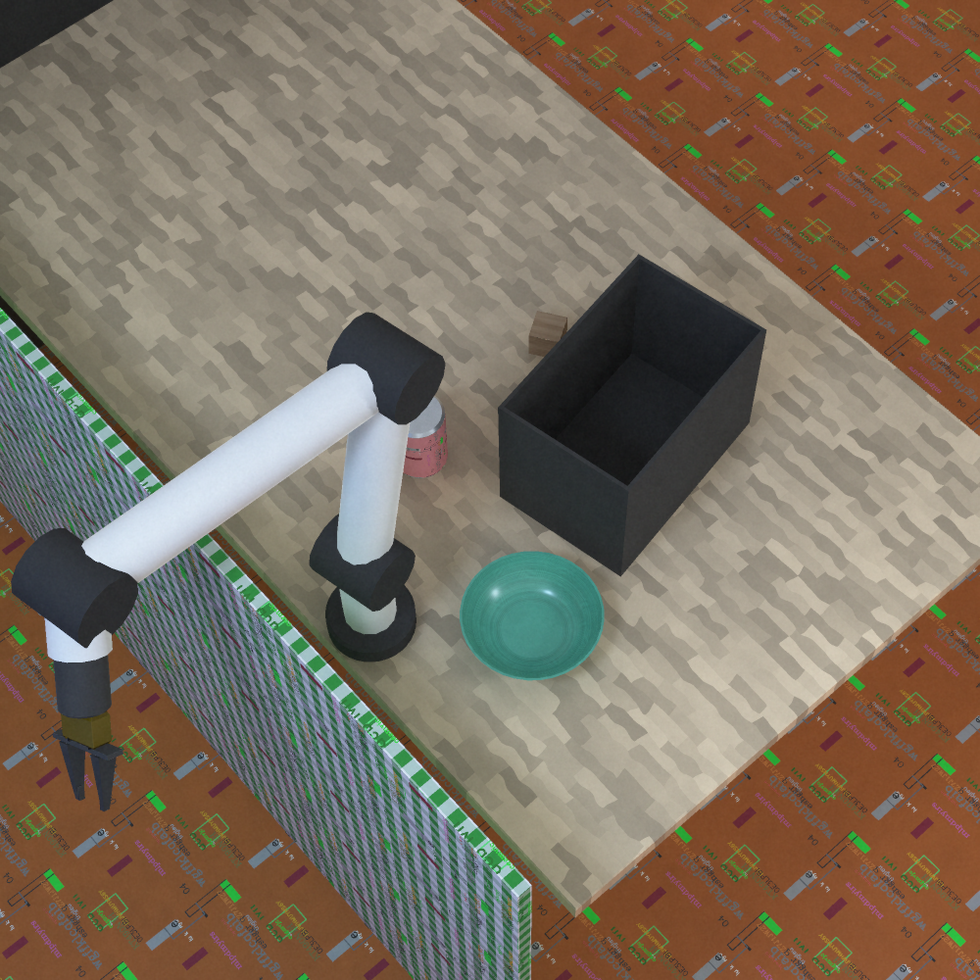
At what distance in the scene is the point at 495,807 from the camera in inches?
92.08

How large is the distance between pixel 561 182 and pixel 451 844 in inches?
44.44

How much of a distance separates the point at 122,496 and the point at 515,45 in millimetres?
1796

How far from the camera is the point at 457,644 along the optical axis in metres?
2.452

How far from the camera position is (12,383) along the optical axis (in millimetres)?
2545

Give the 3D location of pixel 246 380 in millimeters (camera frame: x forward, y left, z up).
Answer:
(2665, 340, 153)

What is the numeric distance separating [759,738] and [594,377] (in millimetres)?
548

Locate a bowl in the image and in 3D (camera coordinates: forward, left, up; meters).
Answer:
(531, 615), at (2.467, -0.054, -0.163)

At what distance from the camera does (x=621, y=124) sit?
375.8 cm

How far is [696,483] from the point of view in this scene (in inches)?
100.69

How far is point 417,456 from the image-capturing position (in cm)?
252.6

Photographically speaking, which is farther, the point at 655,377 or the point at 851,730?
the point at 851,730

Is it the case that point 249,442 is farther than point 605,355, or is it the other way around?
point 605,355

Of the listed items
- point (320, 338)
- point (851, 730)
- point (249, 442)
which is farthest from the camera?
point (851, 730)

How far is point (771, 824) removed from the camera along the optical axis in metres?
3.018

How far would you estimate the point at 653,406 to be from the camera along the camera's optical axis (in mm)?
2629

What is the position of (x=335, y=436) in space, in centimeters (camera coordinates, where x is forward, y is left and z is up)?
(203.9, 16.5, 5.7)

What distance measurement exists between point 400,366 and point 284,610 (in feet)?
4.168
